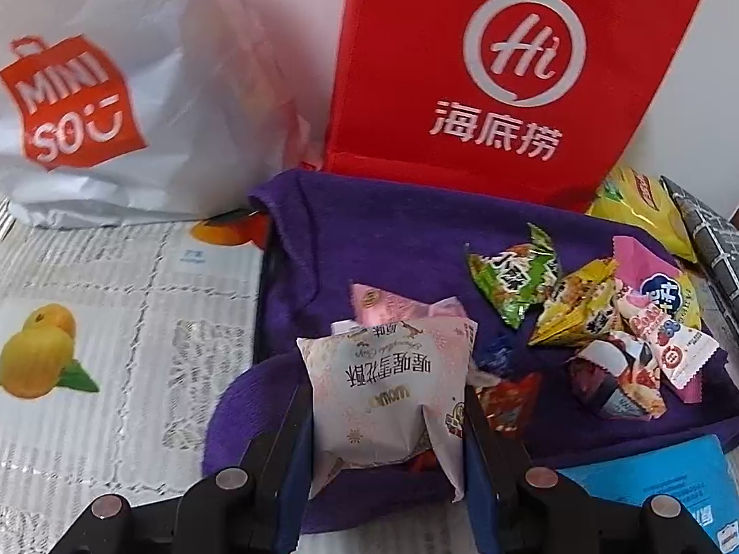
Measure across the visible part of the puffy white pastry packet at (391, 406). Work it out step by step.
True size ≈ 3.8 cm
Opposite edges: (313, 404), (463, 409)
Size in pixels = √((463 - 313)² + (409 - 404)²) = 150 px
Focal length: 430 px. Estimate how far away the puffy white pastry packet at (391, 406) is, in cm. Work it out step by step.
Distance = focal length · true size / size in pixels = 430 · 3.8 / 150 = 10.9 cm
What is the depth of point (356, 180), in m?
0.29
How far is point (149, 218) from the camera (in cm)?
26.3
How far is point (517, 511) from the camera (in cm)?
7.2
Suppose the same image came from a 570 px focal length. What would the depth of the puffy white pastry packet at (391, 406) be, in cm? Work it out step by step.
Distance = focal length · true size / size in pixels = 570 · 3.8 / 150 = 14.4 cm
